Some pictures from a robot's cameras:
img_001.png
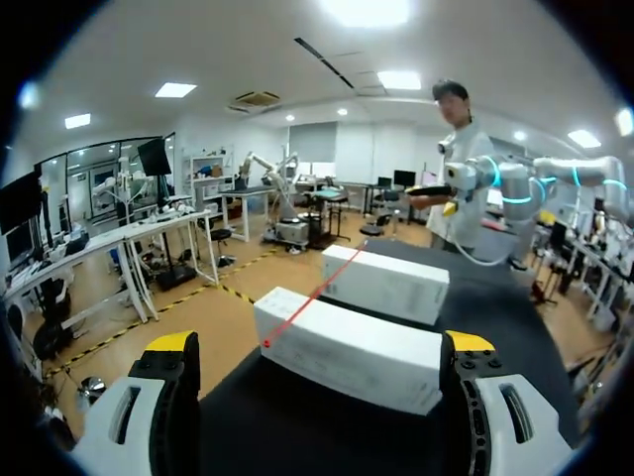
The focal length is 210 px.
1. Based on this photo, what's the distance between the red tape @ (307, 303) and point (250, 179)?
~5.33 meters
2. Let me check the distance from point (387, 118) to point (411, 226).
~2.67 meters
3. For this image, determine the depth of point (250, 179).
~4.98 meters
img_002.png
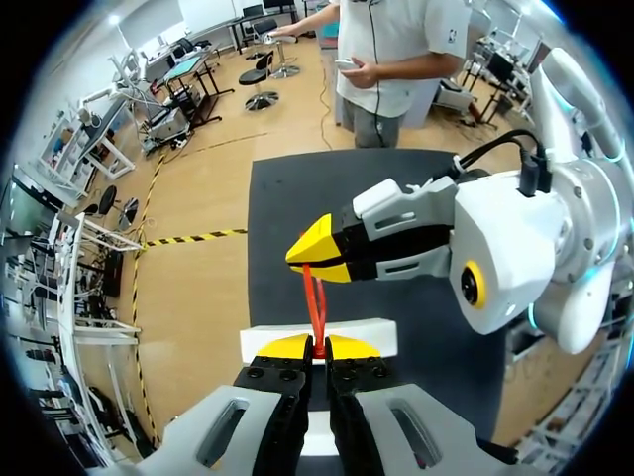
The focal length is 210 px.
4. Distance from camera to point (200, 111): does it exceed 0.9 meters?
yes
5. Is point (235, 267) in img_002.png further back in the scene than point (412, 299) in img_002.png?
yes
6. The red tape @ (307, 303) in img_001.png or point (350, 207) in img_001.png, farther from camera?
point (350, 207) in img_001.png
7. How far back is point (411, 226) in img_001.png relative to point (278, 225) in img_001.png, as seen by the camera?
~1.47 meters
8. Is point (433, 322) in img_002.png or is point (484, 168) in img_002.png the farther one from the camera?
point (484, 168) in img_002.png
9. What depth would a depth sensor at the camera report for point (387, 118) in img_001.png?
~4.21 meters
